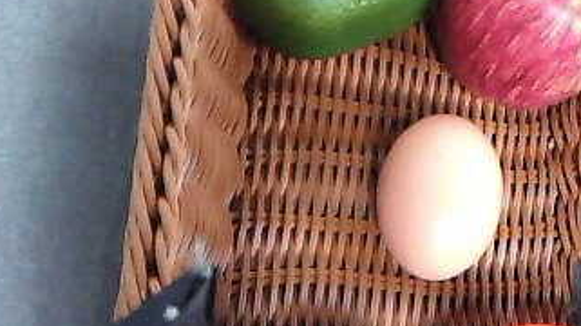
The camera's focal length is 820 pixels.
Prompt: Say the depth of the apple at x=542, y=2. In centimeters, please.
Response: approx. 27.9 centimeters

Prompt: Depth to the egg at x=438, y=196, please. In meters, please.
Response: approx. 0.276 meters

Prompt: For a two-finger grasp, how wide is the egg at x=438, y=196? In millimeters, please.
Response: approx. 43 millimeters

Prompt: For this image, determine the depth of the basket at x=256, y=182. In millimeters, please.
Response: approx. 293 millimeters

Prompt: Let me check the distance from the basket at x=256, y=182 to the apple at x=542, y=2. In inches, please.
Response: approx. 4.7 inches

